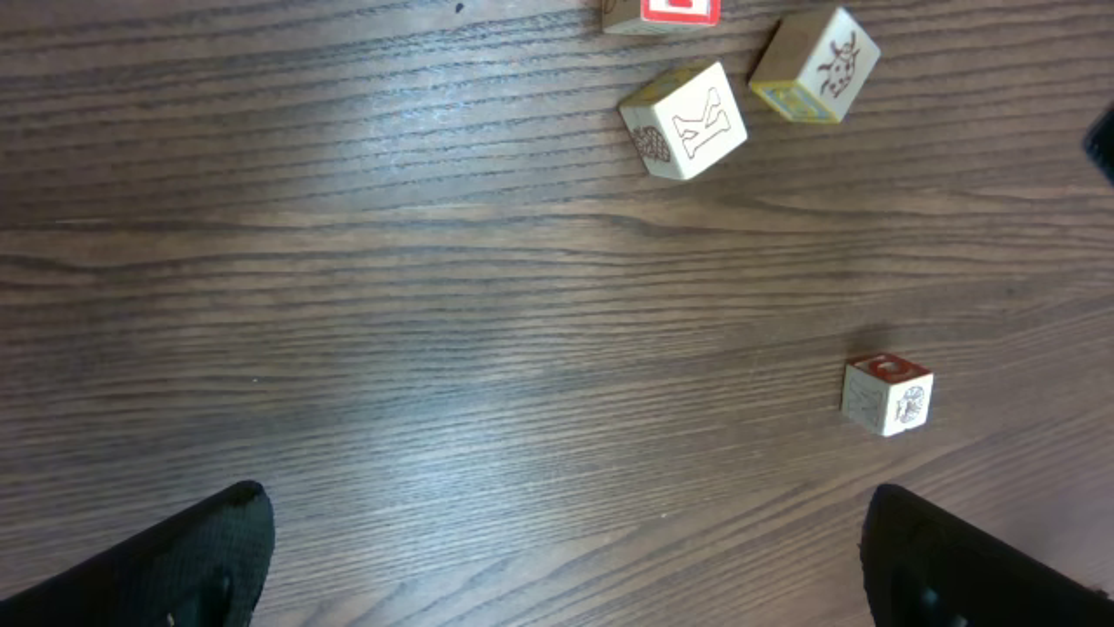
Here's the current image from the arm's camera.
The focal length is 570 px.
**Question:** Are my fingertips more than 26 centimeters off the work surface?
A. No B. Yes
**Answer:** A

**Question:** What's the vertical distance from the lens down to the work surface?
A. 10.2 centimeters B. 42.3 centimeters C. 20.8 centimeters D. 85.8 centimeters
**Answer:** C

